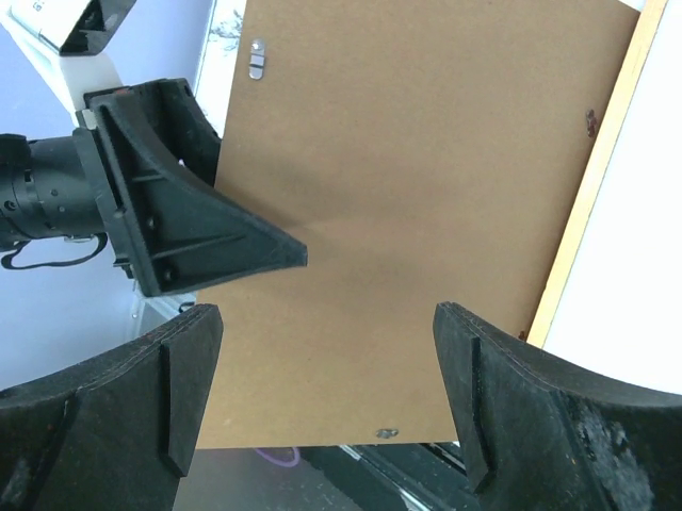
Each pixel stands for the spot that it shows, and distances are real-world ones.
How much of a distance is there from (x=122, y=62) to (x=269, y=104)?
1.695 ft

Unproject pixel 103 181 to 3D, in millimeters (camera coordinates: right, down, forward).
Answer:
(-116, -37, 200)

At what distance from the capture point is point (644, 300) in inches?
13.62

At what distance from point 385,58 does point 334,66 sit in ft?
0.111

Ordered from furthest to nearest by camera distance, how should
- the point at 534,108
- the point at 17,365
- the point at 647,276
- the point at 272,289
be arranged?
1. the point at 17,365
2. the point at 647,276
3. the point at 534,108
4. the point at 272,289

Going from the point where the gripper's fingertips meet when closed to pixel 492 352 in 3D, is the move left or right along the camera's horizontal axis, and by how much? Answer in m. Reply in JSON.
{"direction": "right", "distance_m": 0.040}

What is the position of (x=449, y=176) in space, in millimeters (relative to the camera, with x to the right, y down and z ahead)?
(75, -58, 297)

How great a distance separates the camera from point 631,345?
352 mm

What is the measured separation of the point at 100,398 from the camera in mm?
76

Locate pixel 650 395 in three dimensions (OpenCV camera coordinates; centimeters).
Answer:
(4.9, 2.2, 6.7)

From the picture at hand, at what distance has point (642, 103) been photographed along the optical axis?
1.114 ft

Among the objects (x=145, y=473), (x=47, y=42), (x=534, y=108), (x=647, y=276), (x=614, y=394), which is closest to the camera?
(x=614, y=394)

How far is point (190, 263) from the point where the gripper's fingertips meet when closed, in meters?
0.106

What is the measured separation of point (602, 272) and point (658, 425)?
370 mm

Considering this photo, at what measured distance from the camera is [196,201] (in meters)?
0.207

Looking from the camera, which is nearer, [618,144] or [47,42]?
[47,42]

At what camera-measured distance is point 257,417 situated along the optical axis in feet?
0.951

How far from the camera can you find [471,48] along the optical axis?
26.9 centimetres

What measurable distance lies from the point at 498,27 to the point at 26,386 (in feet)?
1.018

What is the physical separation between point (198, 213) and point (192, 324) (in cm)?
10.3

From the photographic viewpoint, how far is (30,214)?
222 millimetres

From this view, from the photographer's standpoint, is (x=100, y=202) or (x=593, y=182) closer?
(x=100, y=202)

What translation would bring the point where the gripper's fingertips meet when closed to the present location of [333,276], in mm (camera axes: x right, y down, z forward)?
(-1, -7, 129)

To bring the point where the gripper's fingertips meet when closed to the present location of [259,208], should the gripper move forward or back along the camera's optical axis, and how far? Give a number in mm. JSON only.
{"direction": "forward", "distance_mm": 92}

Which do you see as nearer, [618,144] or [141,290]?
[141,290]

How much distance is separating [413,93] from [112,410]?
0.790ft

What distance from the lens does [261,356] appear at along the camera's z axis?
0.898 ft
